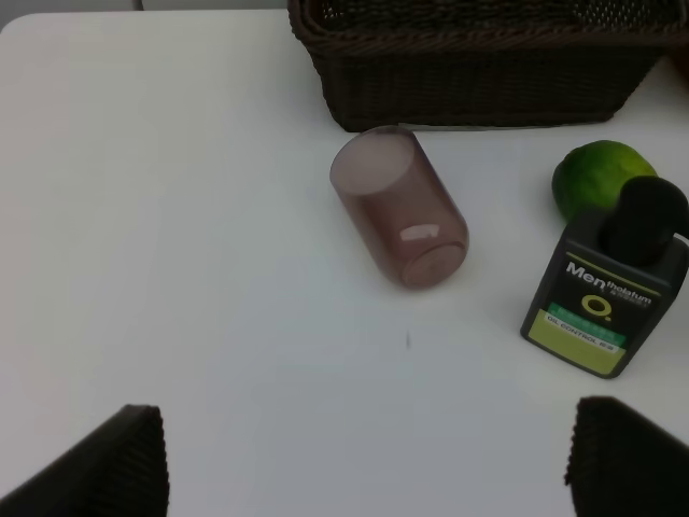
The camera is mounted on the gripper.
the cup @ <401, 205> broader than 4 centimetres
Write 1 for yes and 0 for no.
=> 1
